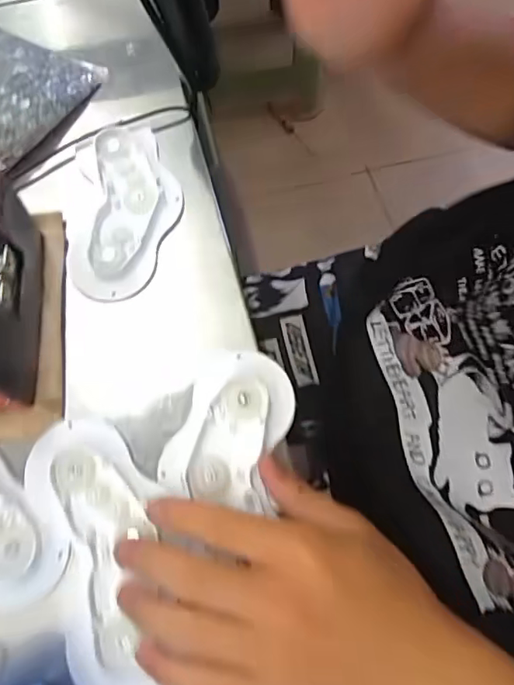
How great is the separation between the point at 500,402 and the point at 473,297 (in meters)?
0.07

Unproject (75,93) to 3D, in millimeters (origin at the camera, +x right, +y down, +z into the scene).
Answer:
(-146, -203, 382)

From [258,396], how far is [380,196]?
1043 mm

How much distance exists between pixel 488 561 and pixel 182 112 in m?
0.39

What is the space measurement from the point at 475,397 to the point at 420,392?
0.127ft

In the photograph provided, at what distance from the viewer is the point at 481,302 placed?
14.12 inches

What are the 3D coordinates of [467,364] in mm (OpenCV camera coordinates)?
(141, 7, 389)

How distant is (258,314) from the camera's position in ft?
1.62

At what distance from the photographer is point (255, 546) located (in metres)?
0.29

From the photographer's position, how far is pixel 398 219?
1284mm

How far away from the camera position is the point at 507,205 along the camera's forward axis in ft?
1.41

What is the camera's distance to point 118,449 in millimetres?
325

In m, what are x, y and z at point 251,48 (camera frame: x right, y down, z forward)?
(-0.021, -0.791, 1.296)

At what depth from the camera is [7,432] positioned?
1.049ft

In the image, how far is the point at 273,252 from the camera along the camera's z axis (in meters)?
1.26

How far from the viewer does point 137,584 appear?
0.30 m

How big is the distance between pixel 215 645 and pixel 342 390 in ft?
0.81
